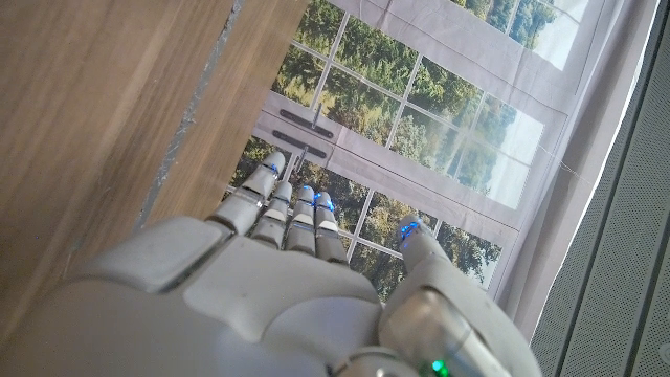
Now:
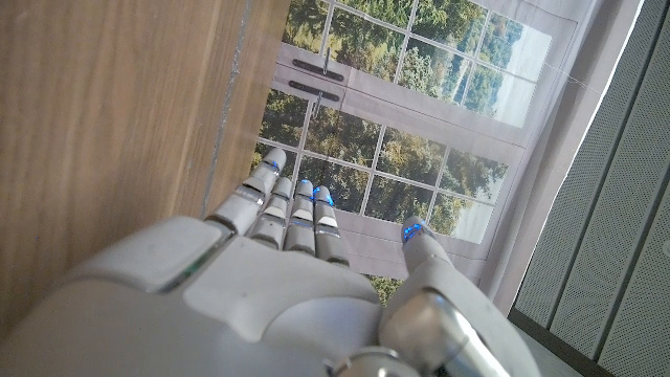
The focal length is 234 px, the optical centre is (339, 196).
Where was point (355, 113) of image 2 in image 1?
[342, 173]
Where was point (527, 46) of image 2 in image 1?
[520, 130]
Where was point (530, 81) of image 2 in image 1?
[524, 163]
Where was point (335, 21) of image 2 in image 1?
[330, 79]
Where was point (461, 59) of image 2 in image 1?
[455, 133]
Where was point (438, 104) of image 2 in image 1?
[430, 174]
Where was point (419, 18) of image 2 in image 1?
[416, 88]
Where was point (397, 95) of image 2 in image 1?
[388, 160]
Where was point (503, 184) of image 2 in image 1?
[496, 267]
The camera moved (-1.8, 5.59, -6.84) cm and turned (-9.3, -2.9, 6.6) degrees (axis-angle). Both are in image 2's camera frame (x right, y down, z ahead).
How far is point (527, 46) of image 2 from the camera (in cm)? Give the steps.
Same point in image 1: (520, 130)
Lens distortion: small, but non-square pixels can throw off triangulation
Depth: about 63.3 cm
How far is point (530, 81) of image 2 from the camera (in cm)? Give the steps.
Same point in image 1: (524, 163)
Lens distortion: small, but non-square pixels can throw off triangulation
Depth: about 64.9 cm
